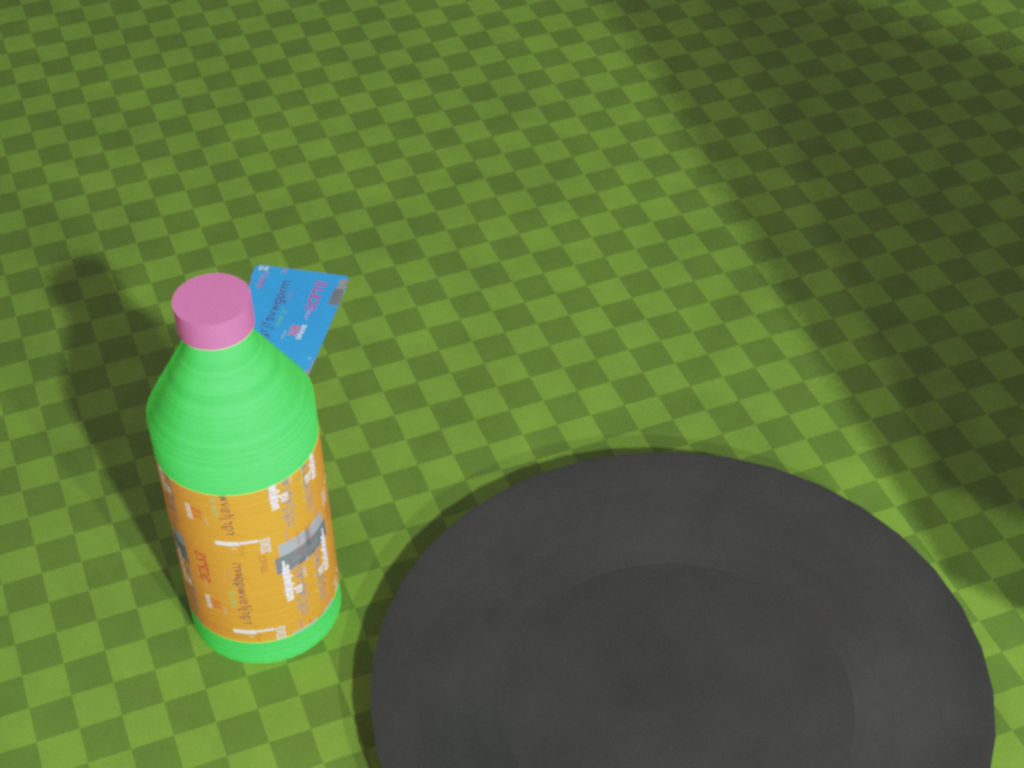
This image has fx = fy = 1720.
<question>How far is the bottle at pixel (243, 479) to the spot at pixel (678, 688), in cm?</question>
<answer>21.1 cm</answer>
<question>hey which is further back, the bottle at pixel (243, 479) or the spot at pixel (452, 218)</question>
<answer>the spot at pixel (452, 218)</answer>
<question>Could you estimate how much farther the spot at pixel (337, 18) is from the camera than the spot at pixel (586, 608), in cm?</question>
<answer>36.0 cm</answer>
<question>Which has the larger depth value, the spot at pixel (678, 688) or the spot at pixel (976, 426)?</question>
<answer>the spot at pixel (976, 426)</answer>
